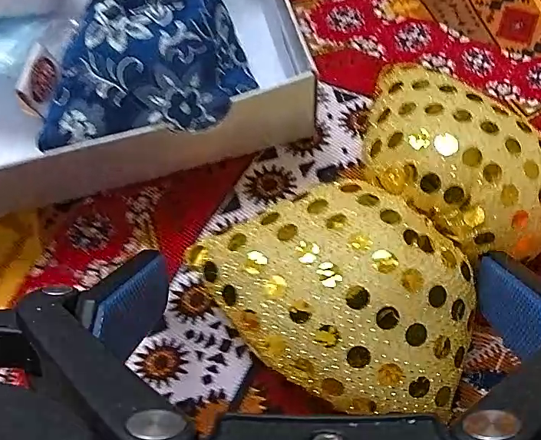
The distance from the camera to the point at x=189, y=412 is 16.3 cm.
The distance from the camera to the point at x=194, y=382 is 16.6 cm.
Between the point at x=282, y=34 and the point at x=207, y=395, the one closer to the camera is the point at x=207, y=395.
From the camera's viewpoint, the farther of the point at x=506, y=392 and the point at x=245, y=210 is the point at x=245, y=210.
Measured from the camera, the point at x=181, y=157 is 18.0 cm away.
Straight-line distance, the point at x=181, y=157 to the point at x=194, y=382: 7.0 cm.
As the crow flies, the point at x=245, y=210 to the point at x=189, y=412 is 6.7 cm.
